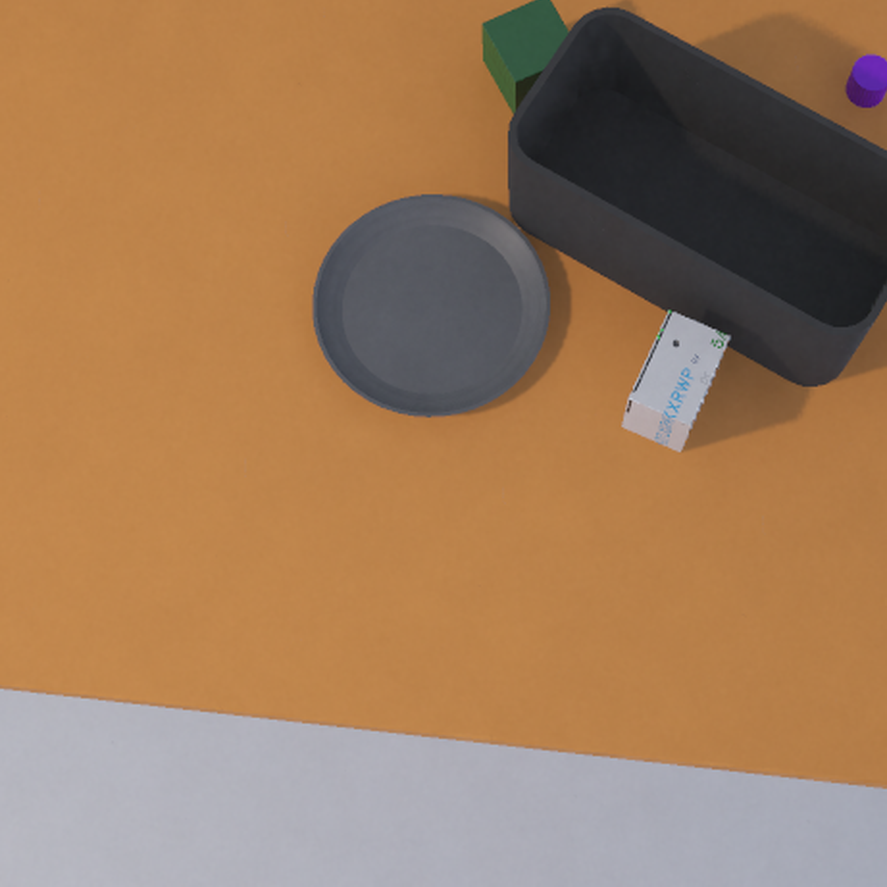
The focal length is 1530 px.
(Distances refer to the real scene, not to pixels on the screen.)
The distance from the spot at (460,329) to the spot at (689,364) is 15.2 centimeters.
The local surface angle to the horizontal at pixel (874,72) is 0 degrees.
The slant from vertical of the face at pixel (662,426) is 0 degrees.
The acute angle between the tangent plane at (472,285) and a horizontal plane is 0 degrees.
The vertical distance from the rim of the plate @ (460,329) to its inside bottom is 0.9 centimeters.
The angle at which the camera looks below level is 74 degrees.
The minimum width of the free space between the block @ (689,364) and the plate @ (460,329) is 6.5 centimeters.
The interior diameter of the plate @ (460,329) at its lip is 14.2 centimeters.
